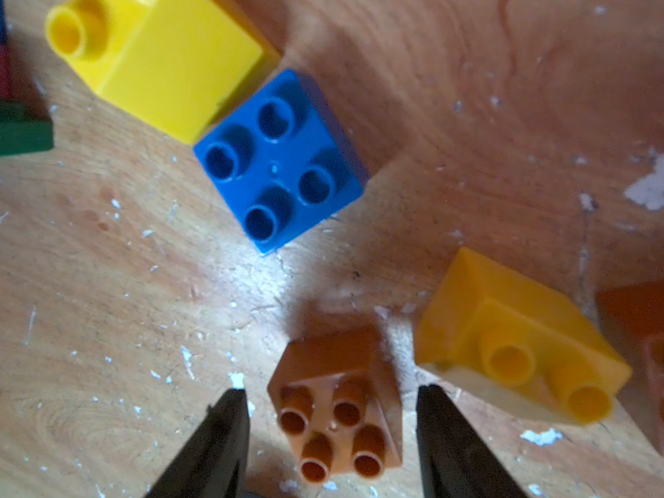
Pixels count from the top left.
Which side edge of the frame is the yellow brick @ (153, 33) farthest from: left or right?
Right
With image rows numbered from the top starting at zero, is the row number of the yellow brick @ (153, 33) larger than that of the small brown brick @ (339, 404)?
No
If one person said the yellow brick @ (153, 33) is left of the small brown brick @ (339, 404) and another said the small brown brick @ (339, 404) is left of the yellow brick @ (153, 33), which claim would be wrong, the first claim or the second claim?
The second claim
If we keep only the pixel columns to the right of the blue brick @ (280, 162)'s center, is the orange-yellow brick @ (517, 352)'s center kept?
Yes
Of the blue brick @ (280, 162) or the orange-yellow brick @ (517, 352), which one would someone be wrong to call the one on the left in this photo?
The orange-yellow brick
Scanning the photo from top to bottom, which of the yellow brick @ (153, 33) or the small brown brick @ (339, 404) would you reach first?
The yellow brick
